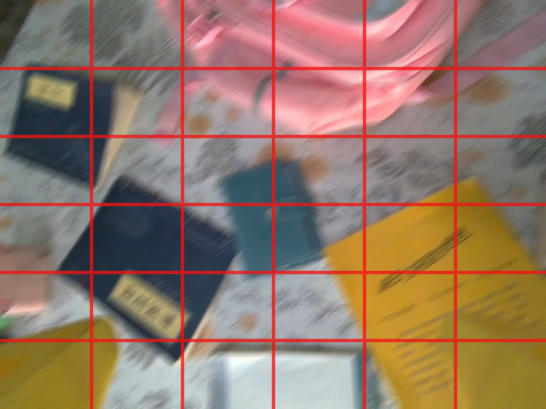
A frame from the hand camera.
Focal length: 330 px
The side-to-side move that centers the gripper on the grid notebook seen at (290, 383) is 0.5 inches to the right.
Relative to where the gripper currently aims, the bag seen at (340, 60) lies 2.3 inches to the right and 2.5 inches up.
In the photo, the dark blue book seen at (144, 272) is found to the left of the gripper.
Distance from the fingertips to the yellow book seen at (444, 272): 8.7 inches.
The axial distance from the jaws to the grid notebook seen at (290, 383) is 4.9 inches.
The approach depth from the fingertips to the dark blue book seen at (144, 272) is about 8.7 inches.
